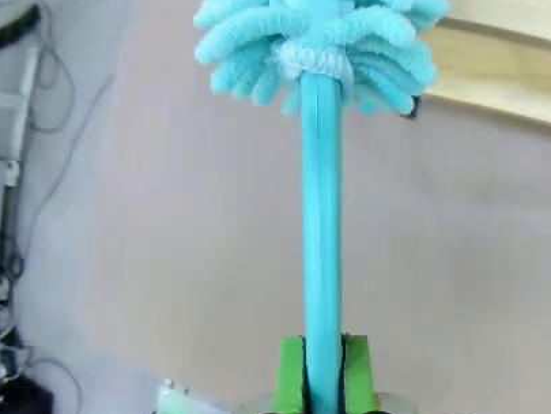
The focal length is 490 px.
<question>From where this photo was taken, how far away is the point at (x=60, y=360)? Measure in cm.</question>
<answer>Roughly 186.3 centimeters</answer>
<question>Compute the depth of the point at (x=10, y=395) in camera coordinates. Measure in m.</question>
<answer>Roughly 1.743 meters</answer>
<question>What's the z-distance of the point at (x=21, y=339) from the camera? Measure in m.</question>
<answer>Roughly 1.957 meters</answer>
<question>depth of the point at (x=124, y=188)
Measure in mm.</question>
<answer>Roughly 650 millimeters</answer>
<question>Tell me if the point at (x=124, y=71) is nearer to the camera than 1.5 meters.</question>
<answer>Yes</answer>
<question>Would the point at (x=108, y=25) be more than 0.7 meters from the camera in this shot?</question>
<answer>Yes</answer>
